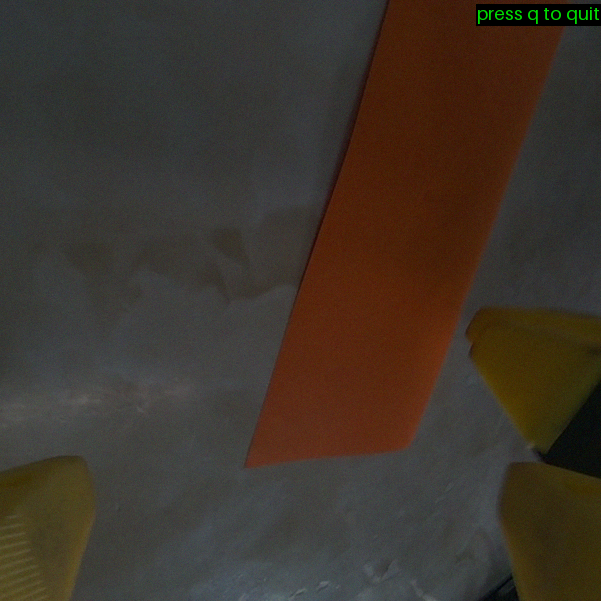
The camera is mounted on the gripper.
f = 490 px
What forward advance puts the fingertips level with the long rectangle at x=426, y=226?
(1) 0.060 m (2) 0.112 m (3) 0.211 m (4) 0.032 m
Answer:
(2) 0.112 m
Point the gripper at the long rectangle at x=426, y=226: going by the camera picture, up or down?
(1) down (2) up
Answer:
(2) up
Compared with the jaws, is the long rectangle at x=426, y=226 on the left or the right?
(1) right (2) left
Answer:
(1) right
